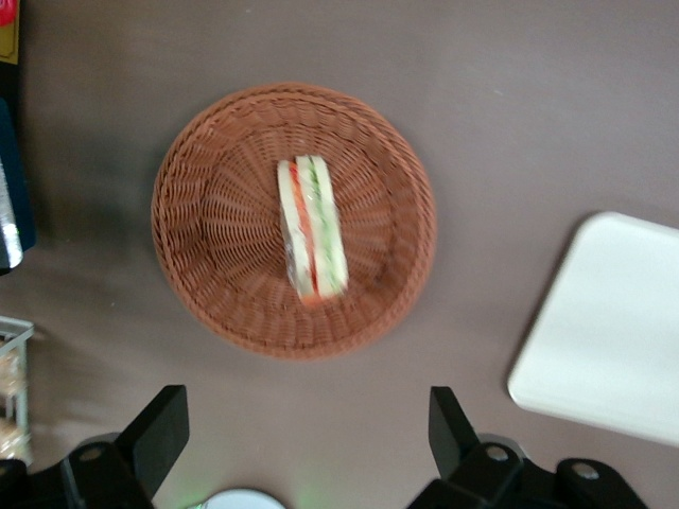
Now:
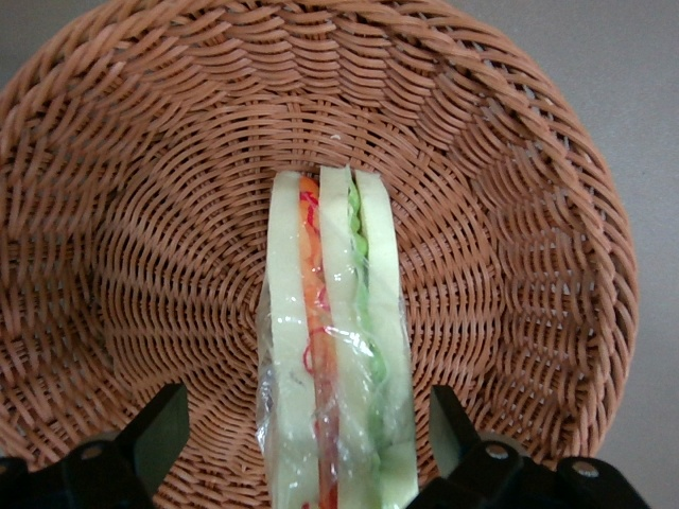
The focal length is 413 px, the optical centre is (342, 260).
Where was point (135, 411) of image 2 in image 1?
[230, 286]
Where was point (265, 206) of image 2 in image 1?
[275, 176]
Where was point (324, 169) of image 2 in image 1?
[298, 157]
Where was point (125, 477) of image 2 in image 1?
on the gripper
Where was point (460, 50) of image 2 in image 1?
[339, 107]
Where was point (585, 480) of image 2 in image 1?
on the gripper
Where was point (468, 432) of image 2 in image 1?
on the gripper
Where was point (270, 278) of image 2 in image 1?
[283, 202]
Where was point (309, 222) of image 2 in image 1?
[294, 179]
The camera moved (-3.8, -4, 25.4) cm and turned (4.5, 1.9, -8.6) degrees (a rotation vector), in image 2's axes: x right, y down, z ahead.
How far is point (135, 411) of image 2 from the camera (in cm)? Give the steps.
Match in image 1: (230, 286)
Lens distortion: small
With the camera's turn undone = (230, 286) rotated by (-4.5, -1.9, 8.6) degrees = (209, 301)
Parallax in y = 301 - 411 = -110 px
Pixels from centre = 301 - 260 = 41 px
Depth = (focal length * move down - pixels from centre * move ahead) / parallax = (413 * (-4) - 41 * 25.4) / (-110) = (-1652 - 1041.4) / (-110) = -2693.4 / (-110) = 24.5 cm
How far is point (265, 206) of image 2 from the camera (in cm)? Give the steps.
Match in image 1: (275, 176)
Lens distortion: small
With the camera's turn undone = (275, 176) rotated by (-4.5, -1.9, 8.6) degrees = (273, 199)
Parallax in x = 273 - 265 = 8 px, too small to triangulate
Estimated depth: about 20.5 cm
